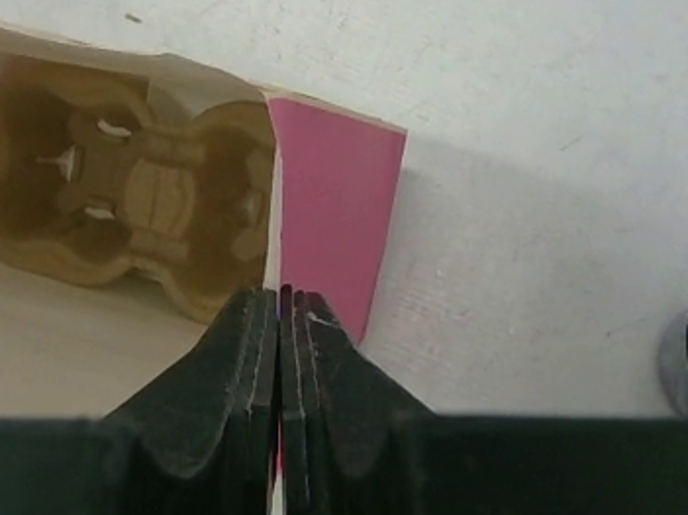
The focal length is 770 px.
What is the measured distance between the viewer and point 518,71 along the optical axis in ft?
1.41

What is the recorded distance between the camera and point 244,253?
0.31 m

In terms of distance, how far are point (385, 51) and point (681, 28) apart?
16.2 cm

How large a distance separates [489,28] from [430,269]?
0.470 ft

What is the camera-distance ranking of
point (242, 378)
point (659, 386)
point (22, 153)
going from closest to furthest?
1. point (242, 378)
2. point (22, 153)
3. point (659, 386)

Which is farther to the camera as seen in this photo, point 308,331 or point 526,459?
point 308,331

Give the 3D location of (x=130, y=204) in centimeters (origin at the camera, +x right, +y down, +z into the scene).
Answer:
(-9.2, -2.3, 32.6)

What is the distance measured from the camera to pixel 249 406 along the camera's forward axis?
8.9 centimetres

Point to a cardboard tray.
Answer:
(120, 190)

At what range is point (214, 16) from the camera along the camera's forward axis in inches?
17.64

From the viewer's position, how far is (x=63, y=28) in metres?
0.45

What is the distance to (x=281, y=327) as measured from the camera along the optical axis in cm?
12.4

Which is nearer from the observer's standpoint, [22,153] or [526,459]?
[526,459]

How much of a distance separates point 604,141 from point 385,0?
146mm

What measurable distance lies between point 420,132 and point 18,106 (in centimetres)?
21.1

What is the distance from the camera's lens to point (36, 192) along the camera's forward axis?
1.120ft

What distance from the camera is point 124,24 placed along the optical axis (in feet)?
1.48

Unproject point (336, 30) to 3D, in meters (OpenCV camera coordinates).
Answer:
(-0.005, -0.133, 0.441)
